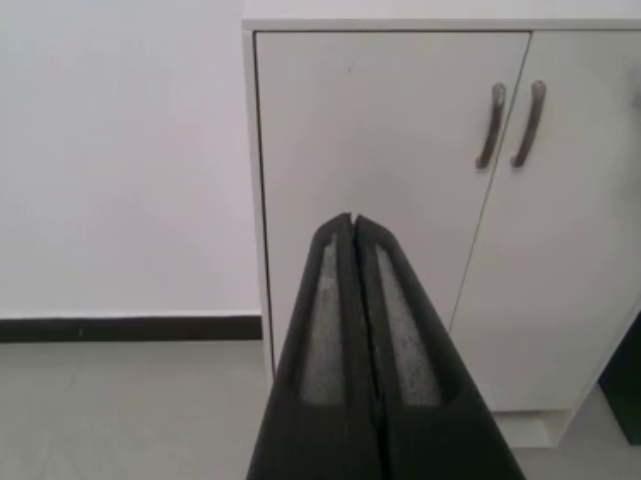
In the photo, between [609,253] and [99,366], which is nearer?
[609,253]

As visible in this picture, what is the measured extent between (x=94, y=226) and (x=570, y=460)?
3.309 ft

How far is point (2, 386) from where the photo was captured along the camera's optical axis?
1.147 metres

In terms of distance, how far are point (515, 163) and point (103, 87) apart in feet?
1.988

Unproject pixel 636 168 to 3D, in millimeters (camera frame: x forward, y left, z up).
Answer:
(642, -356, 81)

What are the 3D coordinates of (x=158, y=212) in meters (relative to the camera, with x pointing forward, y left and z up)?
(1.015, 0.295, 0.049)

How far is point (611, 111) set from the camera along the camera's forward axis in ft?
1.930

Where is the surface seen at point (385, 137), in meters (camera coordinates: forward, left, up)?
(0.581, -0.066, 0.105)

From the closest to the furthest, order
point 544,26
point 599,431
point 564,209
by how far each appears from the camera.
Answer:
point 544,26 < point 564,209 < point 599,431

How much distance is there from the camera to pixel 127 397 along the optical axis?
113.9cm

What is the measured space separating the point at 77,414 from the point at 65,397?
51 millimetres

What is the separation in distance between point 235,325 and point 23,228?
464 mm

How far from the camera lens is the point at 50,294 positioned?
1.143 m

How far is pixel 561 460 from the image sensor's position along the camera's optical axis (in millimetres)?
1082

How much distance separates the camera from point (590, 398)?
1172mm

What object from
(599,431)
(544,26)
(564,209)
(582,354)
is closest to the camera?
(544,26)

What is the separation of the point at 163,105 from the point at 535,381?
749mm

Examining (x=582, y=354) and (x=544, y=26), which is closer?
(x=544, y=26)

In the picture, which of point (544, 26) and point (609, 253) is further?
point (609, 253)

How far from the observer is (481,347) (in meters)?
0.854

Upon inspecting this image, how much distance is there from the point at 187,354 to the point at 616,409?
0.893 metres

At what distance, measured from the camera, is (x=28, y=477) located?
1009 mm

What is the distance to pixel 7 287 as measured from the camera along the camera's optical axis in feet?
3.694
